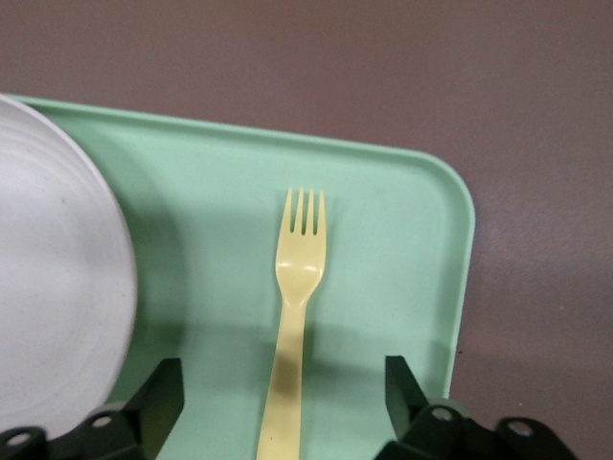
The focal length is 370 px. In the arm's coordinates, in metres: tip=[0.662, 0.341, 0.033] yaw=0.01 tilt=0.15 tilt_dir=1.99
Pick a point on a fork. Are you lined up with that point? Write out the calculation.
Fork: pixel (295, 316)
Going straight down, the gripper lands at: (289, 351)
Error right in the picture: about 0.002 m
Error up in the picture: about 0.017 m
Picture right, in the arm's axes = (cos(yaw), sin(yaw)) = (cos(0.01), sin(0.01)) = (1.000, 0.010)
Picture up, in the arm's axes = (-sin(yaw), cos(yaw)) = (-0.010, 1.000)
Move = error right * picture right + error up * picture up = 0.002 * (1.000, 0.010) + 0.017 * (-0.010, 1.000) = (0.002, 0.017) m
Goal = tip + move = (0.662, 0.341) + (0.002, 0.017) = (0.664, 0.358) m
Length of the move = sqrt(0.002^2 + 0.017^2) = 0.017 m
Lined up (within 0.02 m)? 0.017 < 0.02, so yes
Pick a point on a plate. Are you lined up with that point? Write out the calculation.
Plate: pixel (54, 278)
Going straight down, the gripper lands at: (289, 351)
Error right in the picture: about -0.121 m
Error up in the picture: about 0.038 m
Picture right, in the arm's axes = (cos(yaw), sin(yaw)) = (cos(0.01), sin(0.01)) = (1.000, 0.010)
Picture up, in the arm's axes = (-sin(yaw), cos(yaw)) = (-0.010, 1.000)
Move = error right * picture right + error up * picture up = -0.121 * (1.000, 0.010) + 0.038 * (-0.010, 1.000) = (-0.121, 0.037) m
Goal = tip + move = (0.662, 0.341) + (-0.121, 0.037) = (0.541, 0.378) m
Length of the move = sqrt((-0.121)^2 + 0.037^2) = 0.127 m
Lined up (within 0.02 m)? 0.127 >= 0.02, so no
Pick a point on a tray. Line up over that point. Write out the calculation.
Tray: pixel (402, 249)
Going straight down, the gripper lands at: (289, 351)
Error right in the picture: about 0.058 m
Error up in the picture: about 0.049 m
Picture right, in the arm's axes = (cos(yaw), sin(yaw)) = (cos(0.01), sin(0.01)) = (1.000, 0.010)
Picture up, in the arm's axes = (-sin(yaw), cos(yaw)) = (-0.010, 1.000)
Move = error right * picture right + error up * picture up = 0.058 * (1.000, 0.010) + 0.049 * (-0.010, 1.000) = (0.058, 0.050) m
Goal = tip + move = (0.662, 0.341) + (0.058, 0.050) = (0.720, 0.391) m
Length of the move = sqrt(0.058^2 + 0.050^2) = 0.077 m
Lined up before moving (within 0.02 m)? 0.077 >= 0.02, so no
